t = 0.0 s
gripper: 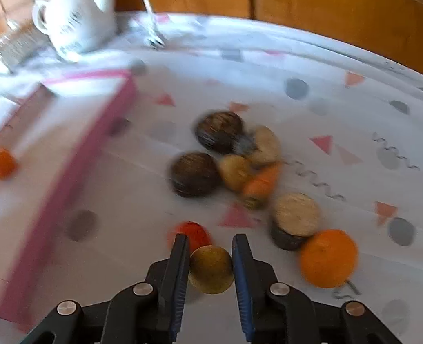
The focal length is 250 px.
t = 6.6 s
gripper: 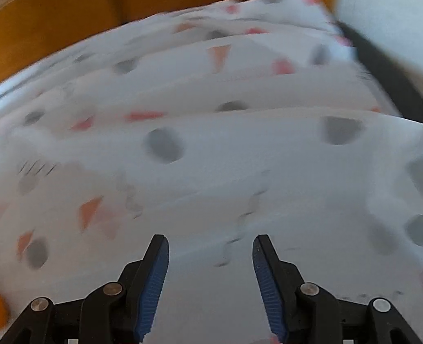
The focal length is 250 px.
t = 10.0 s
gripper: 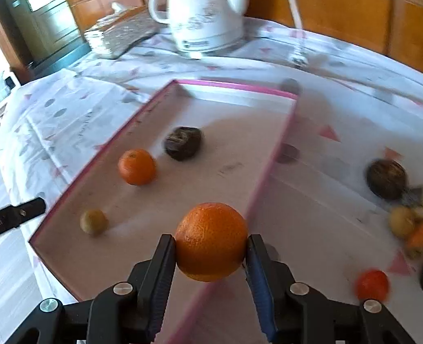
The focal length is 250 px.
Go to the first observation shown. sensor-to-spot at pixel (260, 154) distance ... 21.0 cm
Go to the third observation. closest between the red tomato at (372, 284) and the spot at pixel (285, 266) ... the spot at pixel (285, 266)
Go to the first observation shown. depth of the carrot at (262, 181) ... 20.0 cm
